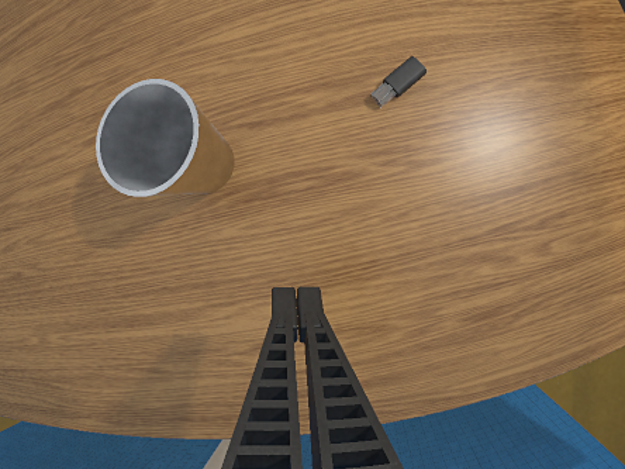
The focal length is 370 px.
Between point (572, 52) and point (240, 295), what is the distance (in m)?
0.348

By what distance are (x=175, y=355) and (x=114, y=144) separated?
17.6cm

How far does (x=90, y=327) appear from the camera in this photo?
290 mm

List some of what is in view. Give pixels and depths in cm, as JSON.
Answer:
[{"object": "cup", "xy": [161, 144], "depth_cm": 24.4}, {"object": "plug", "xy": [399, 80], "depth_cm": 25.0}]

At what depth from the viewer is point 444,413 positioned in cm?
68.4

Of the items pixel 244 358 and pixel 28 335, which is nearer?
pixel 244 358

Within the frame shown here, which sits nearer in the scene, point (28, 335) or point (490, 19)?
point (490, 19)

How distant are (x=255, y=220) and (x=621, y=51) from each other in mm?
374

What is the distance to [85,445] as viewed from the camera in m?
0.697

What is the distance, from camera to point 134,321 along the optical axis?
285 mm

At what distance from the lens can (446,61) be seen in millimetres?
257

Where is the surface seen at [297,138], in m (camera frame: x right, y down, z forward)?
(-0.010, -0.070, 0.270)

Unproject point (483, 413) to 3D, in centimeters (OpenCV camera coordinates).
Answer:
(34.4, 35.4, 63.5)

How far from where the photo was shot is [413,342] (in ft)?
0.867

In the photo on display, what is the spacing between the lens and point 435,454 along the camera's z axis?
0.551 meters

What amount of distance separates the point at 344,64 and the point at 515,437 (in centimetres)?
63.7

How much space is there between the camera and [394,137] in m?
0.263

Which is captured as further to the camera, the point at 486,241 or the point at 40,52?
the point at 40,52
